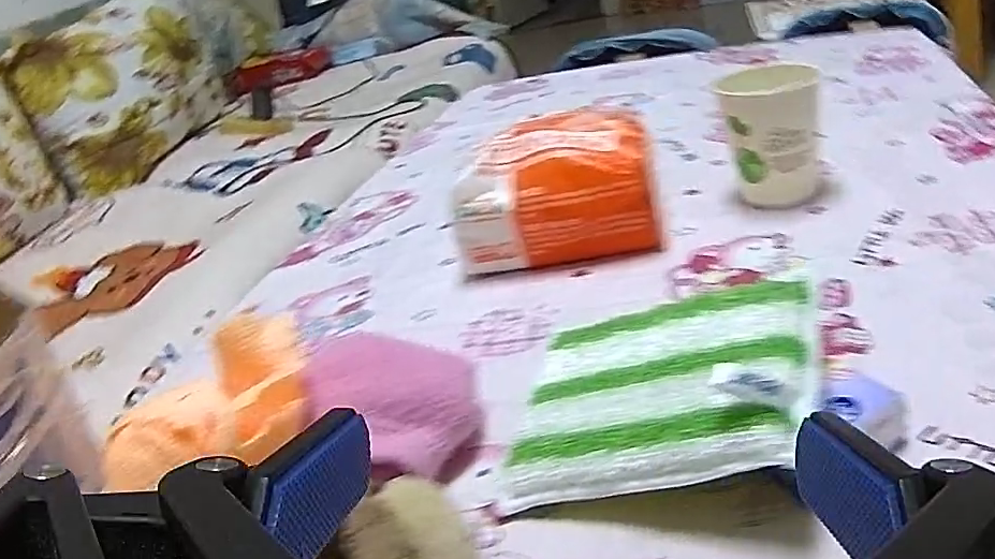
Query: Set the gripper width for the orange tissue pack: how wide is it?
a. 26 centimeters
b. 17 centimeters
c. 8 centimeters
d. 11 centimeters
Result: d.
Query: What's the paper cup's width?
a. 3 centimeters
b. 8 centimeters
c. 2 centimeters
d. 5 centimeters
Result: d.
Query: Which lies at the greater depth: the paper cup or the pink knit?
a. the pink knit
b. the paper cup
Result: b.
